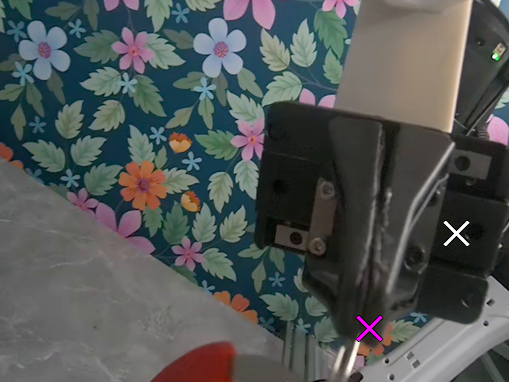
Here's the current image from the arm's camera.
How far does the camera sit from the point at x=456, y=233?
Maybe 157 millimeters.
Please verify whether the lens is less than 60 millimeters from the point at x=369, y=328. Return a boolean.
false
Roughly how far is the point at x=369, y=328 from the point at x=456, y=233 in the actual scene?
That's roughly 87 millimeters.
